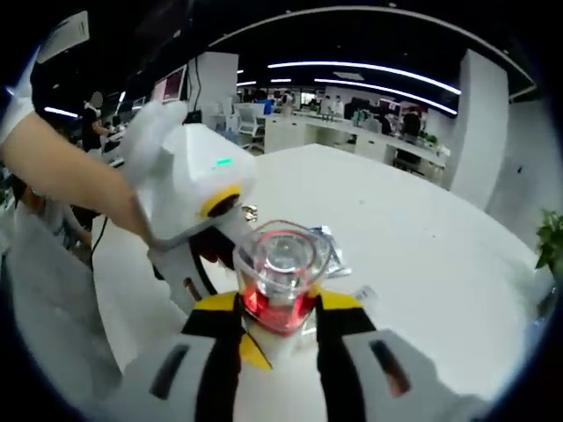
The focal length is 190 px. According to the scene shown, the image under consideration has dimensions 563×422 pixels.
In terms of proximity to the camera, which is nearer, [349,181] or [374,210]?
[374,210]

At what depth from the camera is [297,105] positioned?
4.872 meters

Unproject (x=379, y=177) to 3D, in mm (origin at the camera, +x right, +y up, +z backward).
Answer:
(410, 134, -672)

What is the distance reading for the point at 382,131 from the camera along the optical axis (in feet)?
10.323

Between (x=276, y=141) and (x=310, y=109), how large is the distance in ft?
9.982

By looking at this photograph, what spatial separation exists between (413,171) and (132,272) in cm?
368.2

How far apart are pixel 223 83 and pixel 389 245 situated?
5016 millimetres

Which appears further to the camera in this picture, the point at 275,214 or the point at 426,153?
the point at 426,153

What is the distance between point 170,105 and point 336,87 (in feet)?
21.086

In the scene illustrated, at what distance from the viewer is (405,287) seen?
0.764 feet

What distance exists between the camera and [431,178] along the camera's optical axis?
266.2 cm

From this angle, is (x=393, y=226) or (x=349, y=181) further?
(x=349, y=181)

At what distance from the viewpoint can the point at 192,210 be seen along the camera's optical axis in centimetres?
8.6

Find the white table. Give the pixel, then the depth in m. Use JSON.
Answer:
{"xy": [422, 237], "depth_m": 0.342}

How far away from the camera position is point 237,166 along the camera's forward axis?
91 mm

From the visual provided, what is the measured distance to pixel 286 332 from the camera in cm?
8.7

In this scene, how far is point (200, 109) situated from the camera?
3.659 m

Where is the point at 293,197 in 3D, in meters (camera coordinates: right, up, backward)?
(0.034, 0.032, -0.467)
